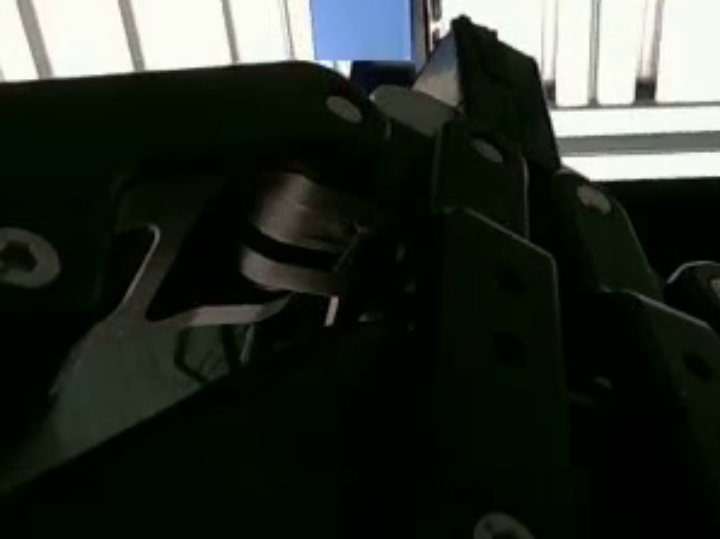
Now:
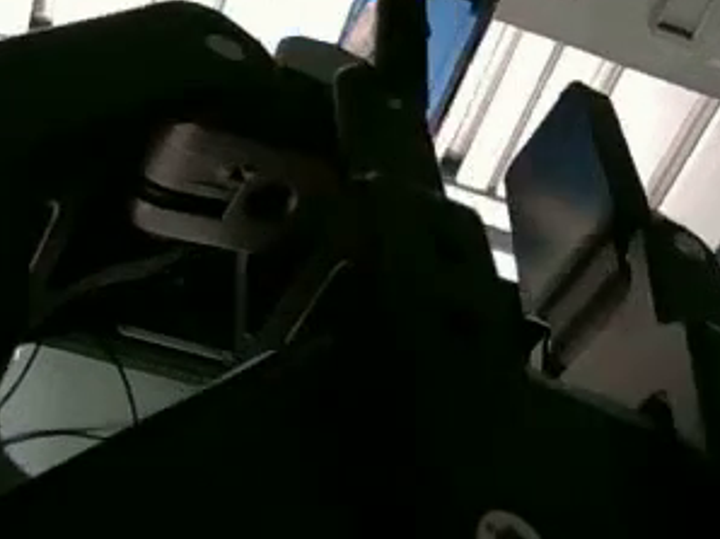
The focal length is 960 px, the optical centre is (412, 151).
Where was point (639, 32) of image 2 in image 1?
out of view
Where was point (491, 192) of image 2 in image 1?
[594, 104]
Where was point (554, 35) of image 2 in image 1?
out of view
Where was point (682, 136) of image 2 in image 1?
out of view
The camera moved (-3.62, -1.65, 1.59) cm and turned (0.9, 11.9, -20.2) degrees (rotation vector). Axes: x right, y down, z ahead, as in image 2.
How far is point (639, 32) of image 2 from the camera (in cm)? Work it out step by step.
Same point in image 1: out of view, so can't triangulate
Estimated depth ≈ 32.7 cm
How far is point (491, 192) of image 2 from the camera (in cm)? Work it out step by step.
Same point in image 1: (594, 104)
Lens distortion: small
Without the rotation = (594, 104) rotated by (-0.9, -11.9, 20.2) degrees = (399, 150)
Parallax in x = 399 − 491 = -92 px
Pixels from centre = 399 − 412 = -13 px
Depth = (focal length × move right − pixels from centre × move ahead) / parallax = (960 × (-3.62) − (-13) × 1.59) / (-92) = (-3475.2 − (-20.67)) / (-92) = -3454.53 / (-92) = 37.5 cm
